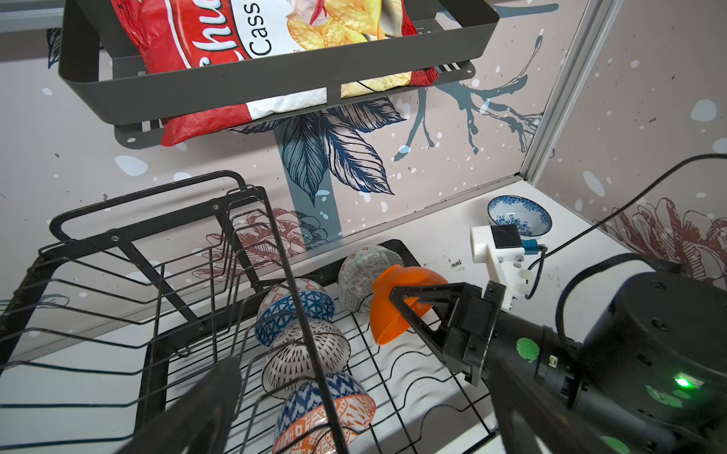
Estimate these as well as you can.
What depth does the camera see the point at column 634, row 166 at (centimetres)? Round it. 53 cm
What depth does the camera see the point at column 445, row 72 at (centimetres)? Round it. 32 cm
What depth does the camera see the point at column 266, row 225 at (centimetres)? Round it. 51 cm
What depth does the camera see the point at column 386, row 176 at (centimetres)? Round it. 57 cm
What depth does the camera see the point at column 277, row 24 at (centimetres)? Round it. 23 cm
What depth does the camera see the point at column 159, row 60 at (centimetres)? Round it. 21 cm
